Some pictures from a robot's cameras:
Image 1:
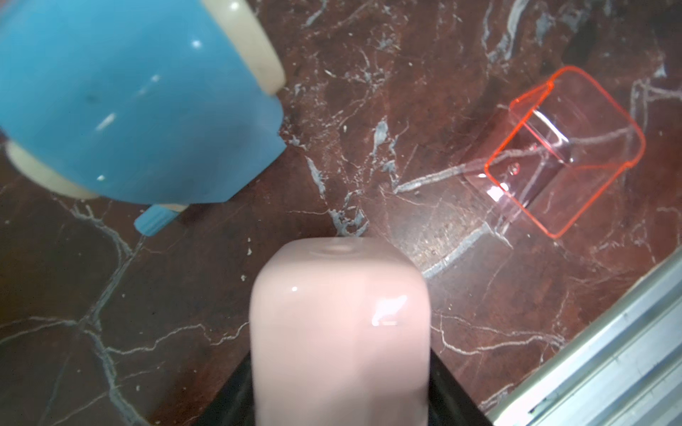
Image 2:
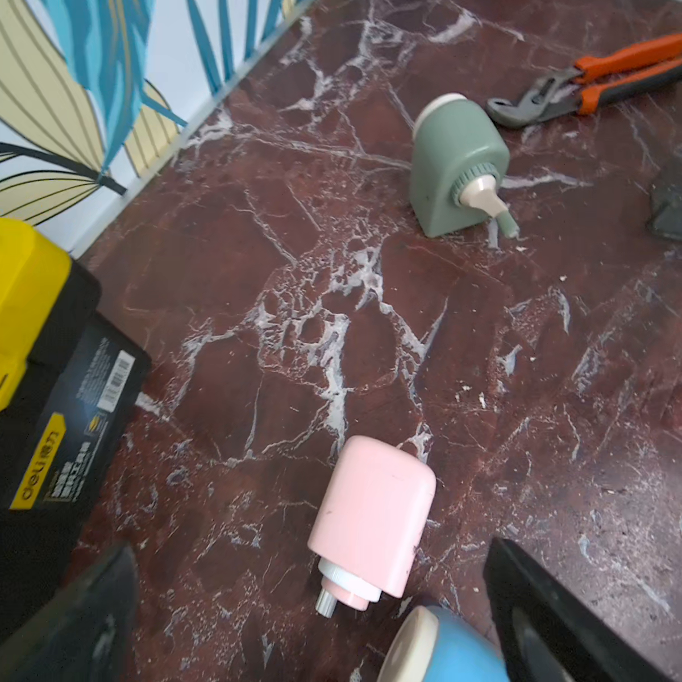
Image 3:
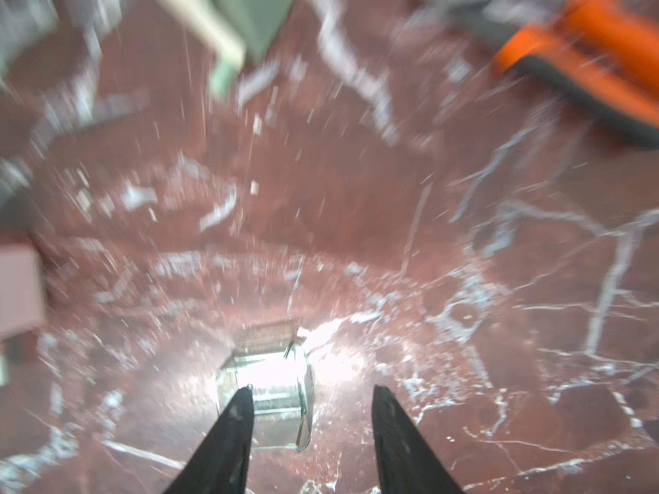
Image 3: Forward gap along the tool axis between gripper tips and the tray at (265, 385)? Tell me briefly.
2.9 inches in the pointing direction.
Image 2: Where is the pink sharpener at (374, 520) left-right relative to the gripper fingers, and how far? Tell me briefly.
Approximately 1.3 inches right.
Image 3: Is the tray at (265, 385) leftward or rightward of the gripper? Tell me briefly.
Left for the tray at (265, 385).
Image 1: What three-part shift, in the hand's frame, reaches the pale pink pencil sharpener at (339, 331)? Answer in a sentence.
Move the gripper 0.0 inches left, 1.1 inches up and 0.6 inches back.
